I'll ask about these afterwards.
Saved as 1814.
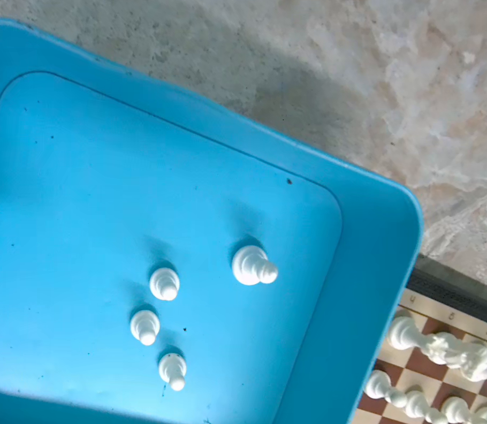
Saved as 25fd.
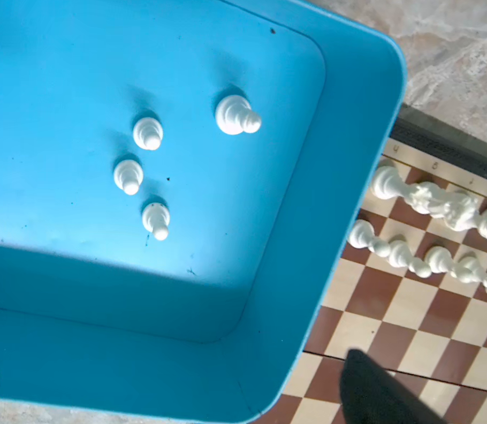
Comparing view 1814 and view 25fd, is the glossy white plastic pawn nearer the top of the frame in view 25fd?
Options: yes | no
yes
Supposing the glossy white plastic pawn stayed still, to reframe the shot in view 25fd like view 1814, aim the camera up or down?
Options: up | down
up
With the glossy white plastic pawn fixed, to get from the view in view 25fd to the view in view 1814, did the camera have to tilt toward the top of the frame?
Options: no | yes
yes
